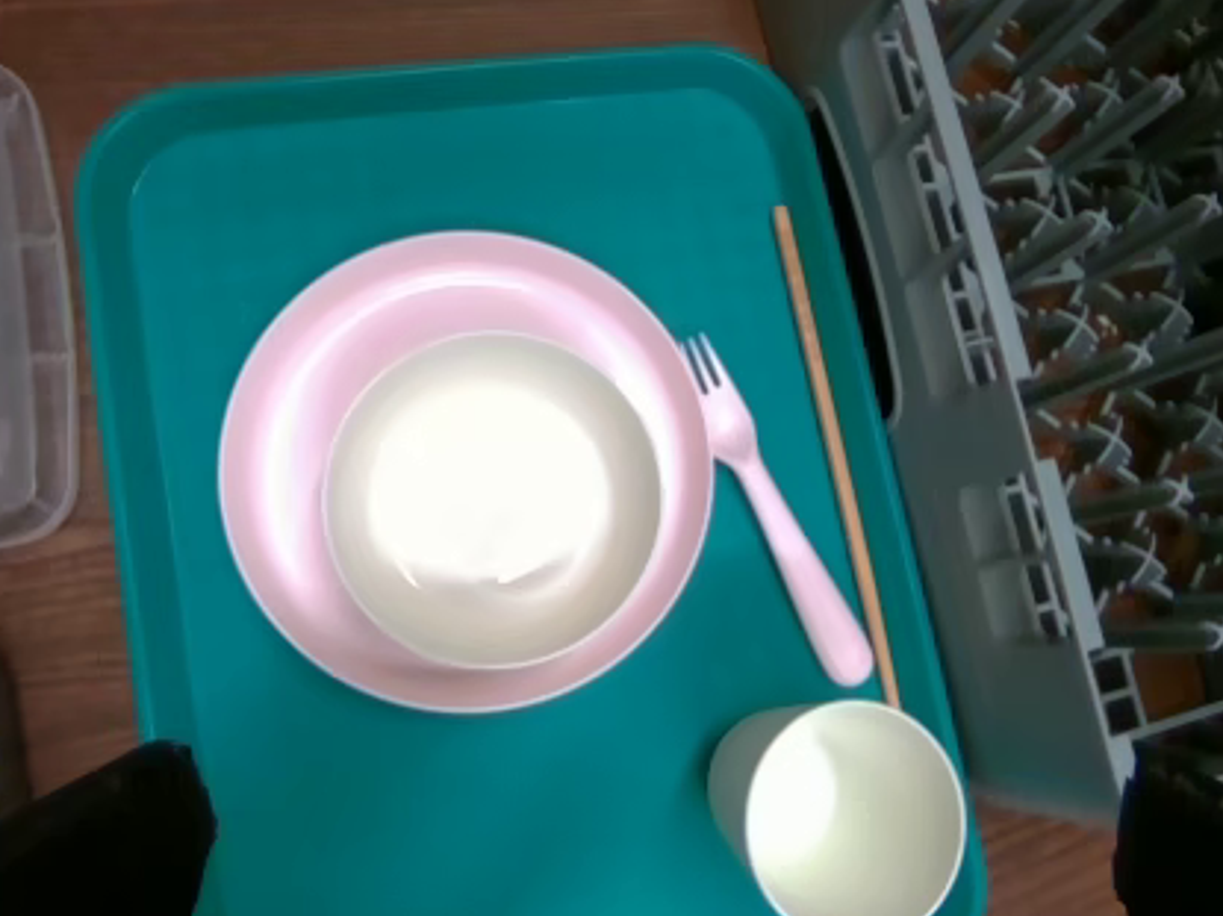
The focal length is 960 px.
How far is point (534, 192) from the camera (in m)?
0.408
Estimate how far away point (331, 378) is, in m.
0.367
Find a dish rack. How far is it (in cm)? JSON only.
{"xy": [1203, 157], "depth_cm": 47.1}
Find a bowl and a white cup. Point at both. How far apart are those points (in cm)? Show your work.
Bowl: at (490, 478), depth: about 37.9 cm
White cup: at (835, 790), depth: about 36.6 cm
Offset in the image plane: about 18.0 cm
Depth offset = 37.9 - 36.6 = 1.3 cm
Total distance = sqrt(offset in the image plane^2 + depth offset^2) = sqrt(18.0^2 + 1.3^2) = 18.0 cm
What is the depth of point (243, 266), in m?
0.378
